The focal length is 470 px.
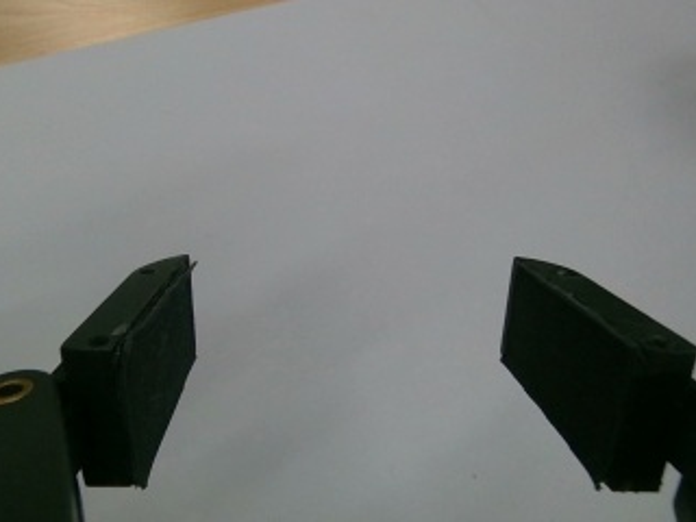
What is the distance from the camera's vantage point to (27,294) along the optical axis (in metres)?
0.17

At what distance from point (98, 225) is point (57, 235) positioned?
16mm

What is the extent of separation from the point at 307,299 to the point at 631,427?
13.8 centimetres

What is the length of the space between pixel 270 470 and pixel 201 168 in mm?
137

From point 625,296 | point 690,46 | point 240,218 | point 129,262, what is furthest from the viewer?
point 690,46

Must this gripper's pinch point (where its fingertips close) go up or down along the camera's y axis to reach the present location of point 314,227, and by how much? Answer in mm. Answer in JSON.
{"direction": "up", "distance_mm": 23}

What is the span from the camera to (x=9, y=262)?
0.572ft

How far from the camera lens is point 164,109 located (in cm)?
23.1

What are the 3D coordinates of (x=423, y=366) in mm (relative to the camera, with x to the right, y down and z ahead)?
(30, 43, 196)

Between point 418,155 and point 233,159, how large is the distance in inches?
3.87

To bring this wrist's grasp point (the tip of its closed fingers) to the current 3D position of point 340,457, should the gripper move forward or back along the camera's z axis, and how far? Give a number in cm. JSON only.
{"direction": "forward", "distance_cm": 5.6}

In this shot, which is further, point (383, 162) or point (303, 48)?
point (303, 48)

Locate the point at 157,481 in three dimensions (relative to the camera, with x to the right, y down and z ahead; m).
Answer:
(-0.063, 0.073, 0.151)

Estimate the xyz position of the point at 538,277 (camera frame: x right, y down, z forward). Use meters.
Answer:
(0.036, 0.003, 0.094)

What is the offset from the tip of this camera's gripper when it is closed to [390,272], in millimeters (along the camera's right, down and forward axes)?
(18, -2, 101)

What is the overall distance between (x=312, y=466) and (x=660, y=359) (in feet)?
0.41

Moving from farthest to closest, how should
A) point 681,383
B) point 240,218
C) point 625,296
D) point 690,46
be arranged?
point 690,46 → point 625,296 → point 240,218 → point 681,383

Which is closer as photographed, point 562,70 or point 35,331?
point 35,331

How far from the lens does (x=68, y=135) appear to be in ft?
0.69

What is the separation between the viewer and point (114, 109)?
224 mm

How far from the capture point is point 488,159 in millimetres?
267

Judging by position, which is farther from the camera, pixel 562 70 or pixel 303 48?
pixel 562 70

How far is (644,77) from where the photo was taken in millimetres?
347

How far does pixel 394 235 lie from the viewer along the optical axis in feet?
0.74

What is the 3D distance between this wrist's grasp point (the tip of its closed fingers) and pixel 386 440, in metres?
0.09

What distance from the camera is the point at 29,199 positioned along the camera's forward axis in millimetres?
189

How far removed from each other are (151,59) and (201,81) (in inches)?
1.20
